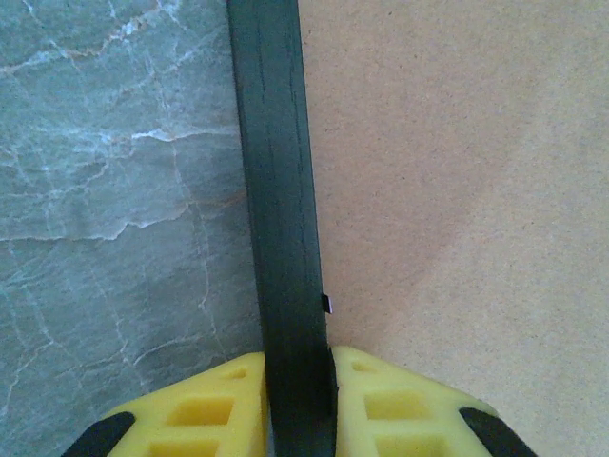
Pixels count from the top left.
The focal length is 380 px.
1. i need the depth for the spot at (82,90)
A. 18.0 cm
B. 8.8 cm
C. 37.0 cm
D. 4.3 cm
B.
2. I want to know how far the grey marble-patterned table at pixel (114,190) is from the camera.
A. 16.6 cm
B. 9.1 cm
B.
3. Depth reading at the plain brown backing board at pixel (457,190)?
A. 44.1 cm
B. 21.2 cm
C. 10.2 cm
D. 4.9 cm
C.
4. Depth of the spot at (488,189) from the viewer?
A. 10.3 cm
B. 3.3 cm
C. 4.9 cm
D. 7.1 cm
A.
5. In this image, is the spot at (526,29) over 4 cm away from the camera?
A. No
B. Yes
B.
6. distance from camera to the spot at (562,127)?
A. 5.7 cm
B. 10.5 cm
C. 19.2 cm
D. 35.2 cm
B.
